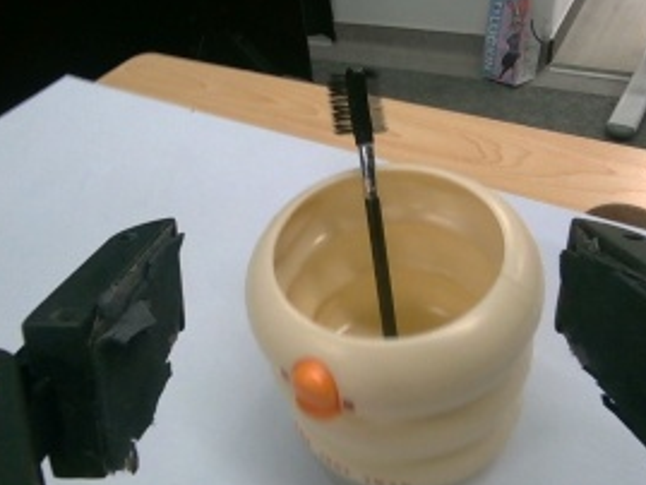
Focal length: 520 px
Along the viewing direction, how far away is the point at (x=234, y=75)? Report lengths in inches.
Roughly 21.0 inches.
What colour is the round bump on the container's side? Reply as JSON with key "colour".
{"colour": "orange"}
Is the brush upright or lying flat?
The brush is standing nearly upright, leaning slightly.
Which sits further from the lens, the cup at pixel (x=397, y=346) or the point at (x=92, y=34)?
The point at (x=92, y=34).
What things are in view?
A rounded container with a small brush in it stands on a white sheet on a wooden table, between two dark gripper jaws, with a colourful box on the floor behind.
Give an estimate of the distance between the point at (x=92, y=34) and the cup at pixel (x=397, y=346). Report lengths in inches.
Roughly 50.0 inches.
